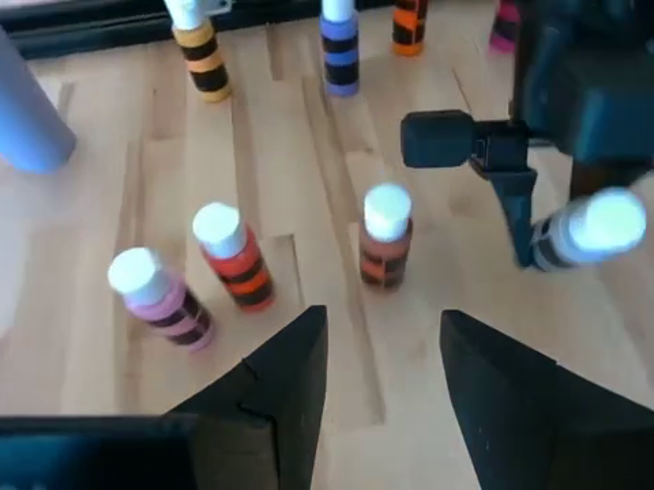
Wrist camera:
In this photo, which edge of the cap @ (387, 198) faces toward the pink bottle @ (160, 300): left or right?
a. right b. left
Answer:
b
To increase the gap between the cap @ (387, 198) and the pink bottle @ (160, 300) by moving only the cap @ (387, 198), do I sweep it right or left in the image?
a. right b. left
Answer:
a
